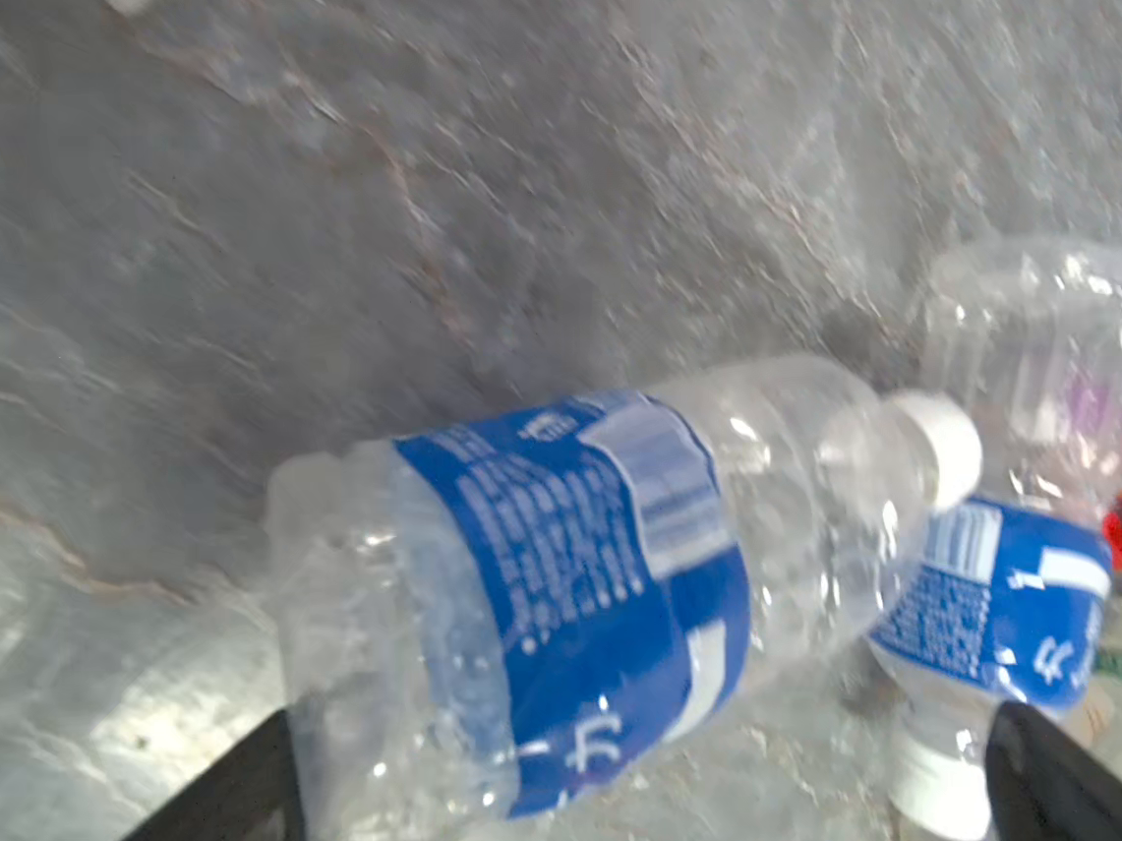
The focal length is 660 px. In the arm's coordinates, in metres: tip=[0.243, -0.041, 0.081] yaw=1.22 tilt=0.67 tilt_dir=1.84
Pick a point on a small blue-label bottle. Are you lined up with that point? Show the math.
Small blue-label bottle: at (578, 587)
Where the gripper would land if it went straight down: (619, 742)
Gap right in the image ≈ -0.006 m
Gap up in the image ≈ 0.022 m
Image right, in the arm's axes = (cos(yaw), sin(yaw)) = (cos(1.22), sin(1.22)) = (0.344, 0.939)
Image up, in the arm's axes = (-sin(yaw), cos(yaw)) = (-0.939, 0.344)
Move = gap right × image right + gap up × image up = -0.006 × (0.344, 0.939) + 0.022 × (-0.939, 0.344) = (-0.023, 0.002) m
Target = tip + move = (0.243, -0.041) + (-0.023, 0.002) = (0.220, -0.039) m
Length of the move = √((-0.023)² + 0.002²) = 0.023 m
Lined up (within 0.02 m)? 0.023 ≥ 0.02, so no
